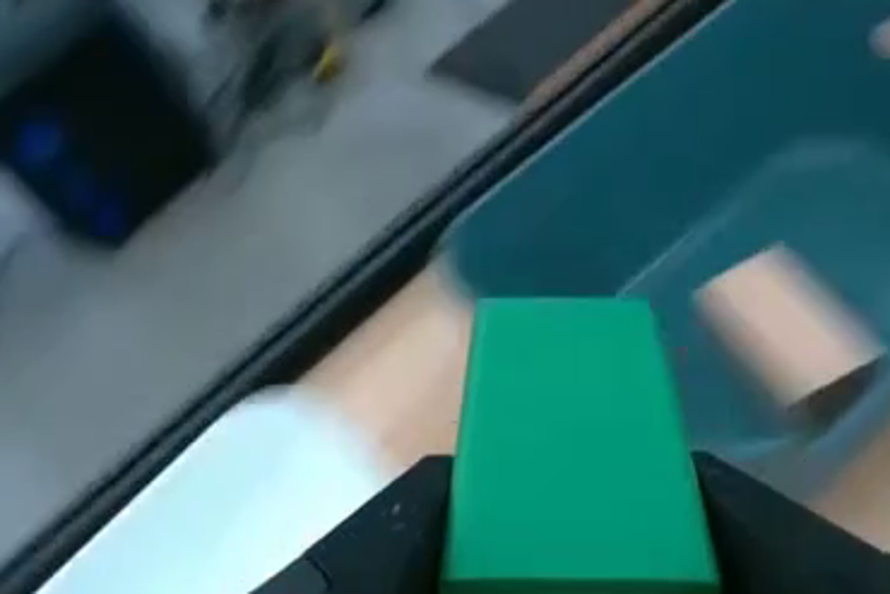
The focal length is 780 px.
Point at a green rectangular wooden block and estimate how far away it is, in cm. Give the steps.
Position in the image: (578, 513)
Edges: (450, 507), (702, 512)
Size in the image = √((702 − 450)² + (512 − 507)²) = 252 px
Real size ≈ 2.8 cm
Distance from the camera = focal length × real size / size in the image = 780 × 2.8 / 252 = 8.7 cm
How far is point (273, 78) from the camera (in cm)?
275.7
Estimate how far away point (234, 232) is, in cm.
222.7
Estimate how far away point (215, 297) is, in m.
2.054
